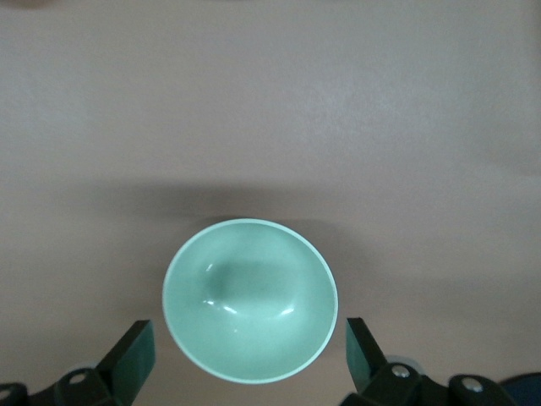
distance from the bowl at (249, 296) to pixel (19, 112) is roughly 10.3 inches
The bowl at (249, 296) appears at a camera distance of 11.7 inches.
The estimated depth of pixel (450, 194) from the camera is 10.9 inches.
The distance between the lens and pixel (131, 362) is 5.0 inches.
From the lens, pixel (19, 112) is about 11.2 inches away.
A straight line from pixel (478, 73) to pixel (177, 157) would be 10.1 inches long.
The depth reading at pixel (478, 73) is 10.2 inches.
